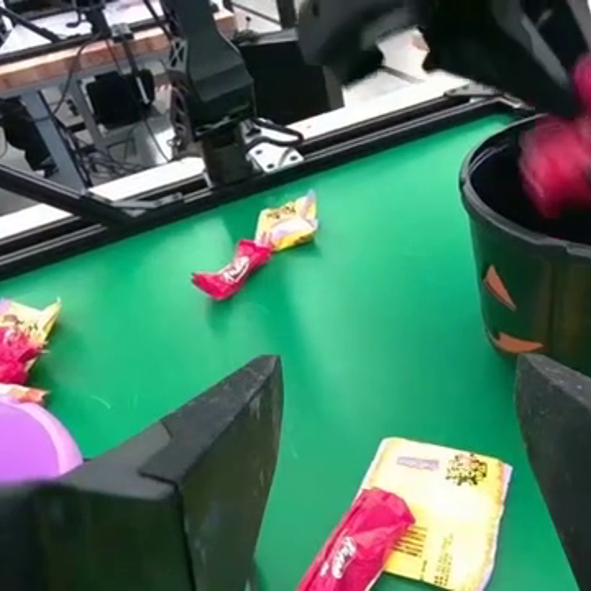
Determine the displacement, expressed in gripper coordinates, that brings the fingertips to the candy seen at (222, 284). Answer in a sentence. Move 4.9 inches to the left, 4.1 inches down and 13.8 inches forward.
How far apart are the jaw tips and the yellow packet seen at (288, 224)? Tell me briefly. About 17.2 inches from the yellow packet seen at (288, 224).
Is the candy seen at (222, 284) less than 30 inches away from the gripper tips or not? Yes
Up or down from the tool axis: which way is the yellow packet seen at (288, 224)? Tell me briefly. Shift down.
